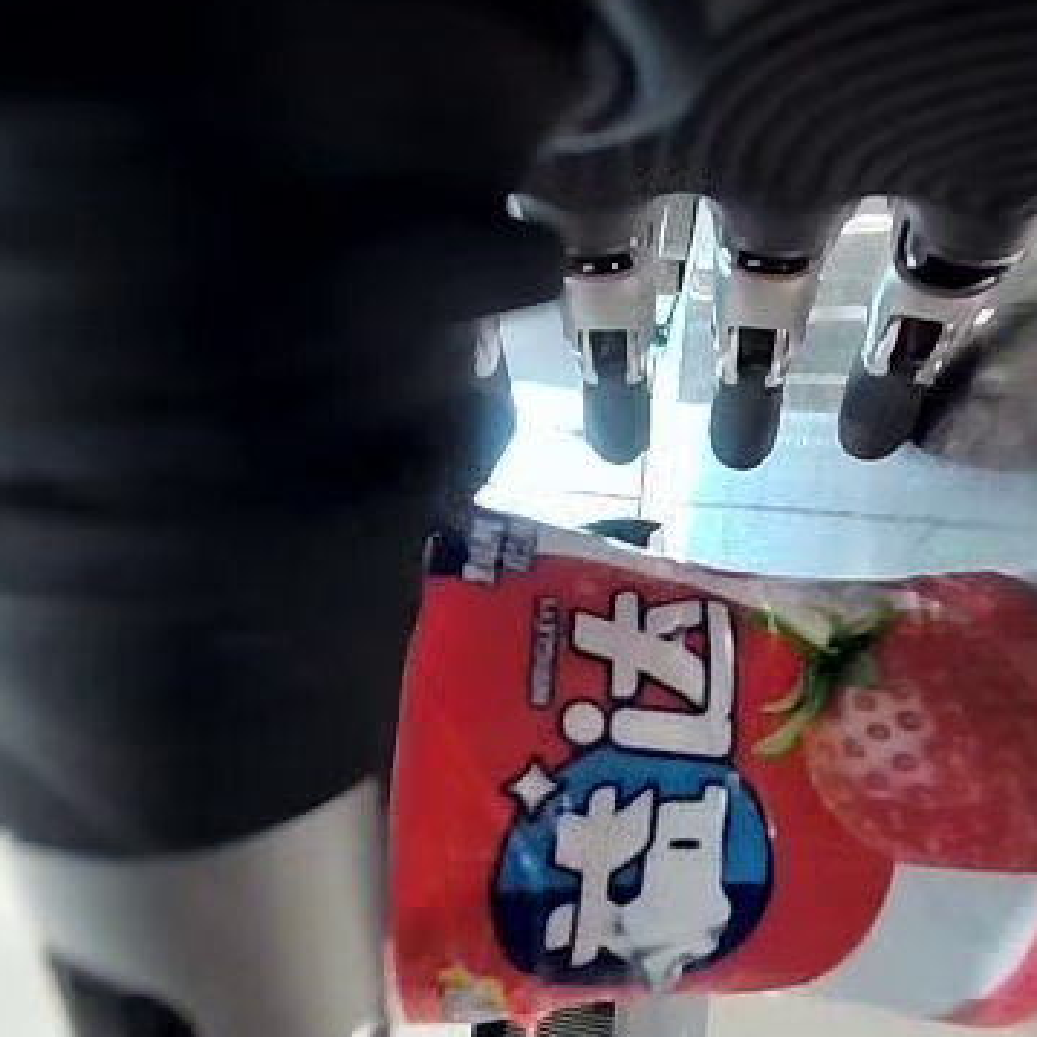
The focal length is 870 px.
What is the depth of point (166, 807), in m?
0.059
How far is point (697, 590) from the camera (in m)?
0.096
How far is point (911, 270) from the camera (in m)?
0.112
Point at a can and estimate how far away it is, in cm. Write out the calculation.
Position in the image: (677, 778)
Endpoints: (757, 987), (759, 577)
Size in the image = √((759 − 757)² + (987 − 577)²) = 410 px
Actual size ≈ 4.5 cm
Distance = focal length × actual size ÷ size in the image = 870 × 4.5 ÷ 410 = 9.5 cm
